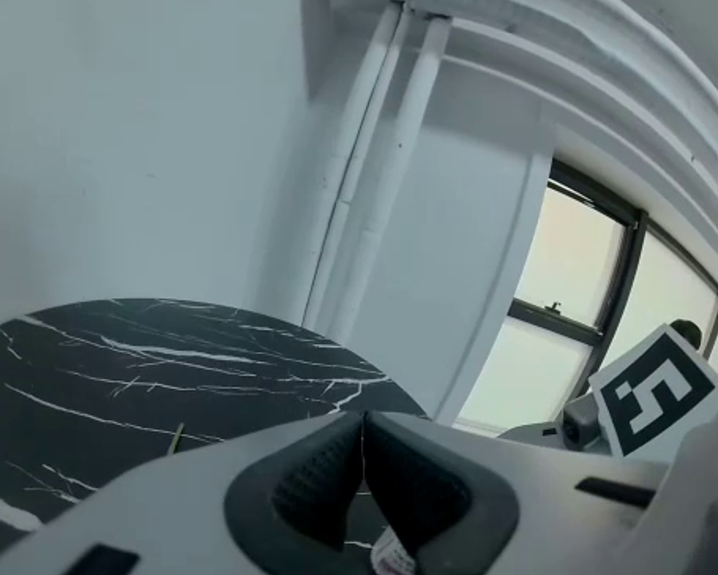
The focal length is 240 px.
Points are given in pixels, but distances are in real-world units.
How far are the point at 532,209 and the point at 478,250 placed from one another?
0.329 m

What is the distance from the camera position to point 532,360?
4.292 feet

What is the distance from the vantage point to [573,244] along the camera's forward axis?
1201 mm

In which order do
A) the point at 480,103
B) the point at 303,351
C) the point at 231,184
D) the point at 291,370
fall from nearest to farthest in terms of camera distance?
the point at 291,370 < the point at 303,351 < the point at 231,184 < the point at 480,103

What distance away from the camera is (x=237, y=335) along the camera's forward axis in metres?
0.492

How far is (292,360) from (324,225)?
534 millimetres

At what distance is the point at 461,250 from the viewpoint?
101.4 centimetres

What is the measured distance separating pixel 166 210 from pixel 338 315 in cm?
64.9

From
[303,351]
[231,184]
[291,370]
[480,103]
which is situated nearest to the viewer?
[291,370]

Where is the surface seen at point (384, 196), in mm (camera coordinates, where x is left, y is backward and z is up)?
(-87, -798, 315)

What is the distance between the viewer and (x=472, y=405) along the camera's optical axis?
4.603 feet

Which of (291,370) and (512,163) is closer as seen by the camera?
(291,370)

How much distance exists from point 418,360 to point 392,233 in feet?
2.047

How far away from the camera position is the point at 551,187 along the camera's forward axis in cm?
115.8

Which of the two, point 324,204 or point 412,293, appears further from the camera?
point 412,293

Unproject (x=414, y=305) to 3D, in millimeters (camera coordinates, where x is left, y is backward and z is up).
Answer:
(-254, -1079, -83)

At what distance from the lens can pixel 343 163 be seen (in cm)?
80.6

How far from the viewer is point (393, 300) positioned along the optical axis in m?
1.088

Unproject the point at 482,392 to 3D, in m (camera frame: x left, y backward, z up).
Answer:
(-0.810, -1.382, -0.687)

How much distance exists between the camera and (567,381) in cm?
129.1

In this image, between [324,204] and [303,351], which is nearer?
[303,351]

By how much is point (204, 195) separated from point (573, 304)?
2.027m

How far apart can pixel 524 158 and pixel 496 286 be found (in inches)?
24.43
